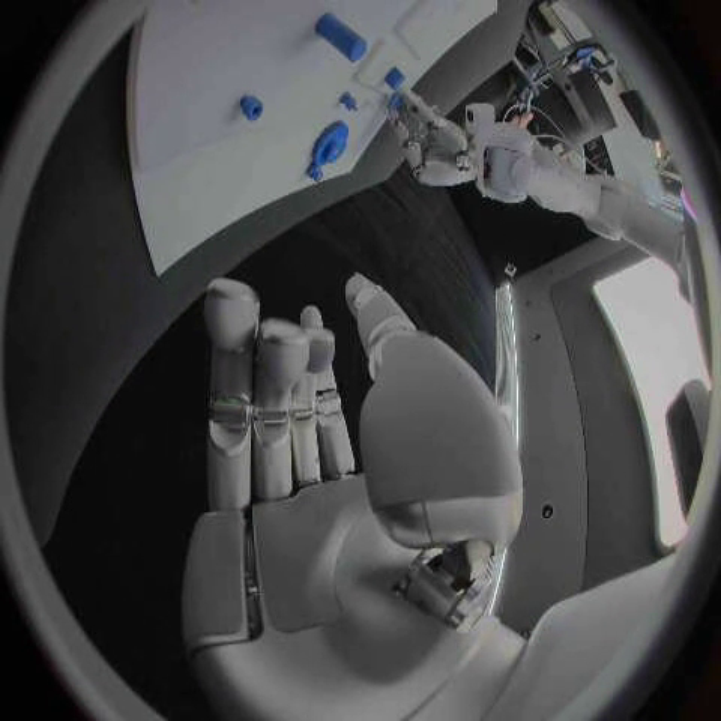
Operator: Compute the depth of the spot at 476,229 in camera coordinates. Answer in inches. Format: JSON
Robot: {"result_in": 77.2}
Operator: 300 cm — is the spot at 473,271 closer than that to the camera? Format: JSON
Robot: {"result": true}
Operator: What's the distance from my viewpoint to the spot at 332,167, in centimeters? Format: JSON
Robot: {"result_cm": 28.2}
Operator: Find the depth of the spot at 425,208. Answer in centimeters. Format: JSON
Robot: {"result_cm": 141.0}
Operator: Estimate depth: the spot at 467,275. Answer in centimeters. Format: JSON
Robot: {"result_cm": 161.6}
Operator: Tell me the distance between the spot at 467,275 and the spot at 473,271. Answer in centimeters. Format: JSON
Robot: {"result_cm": 24.8}
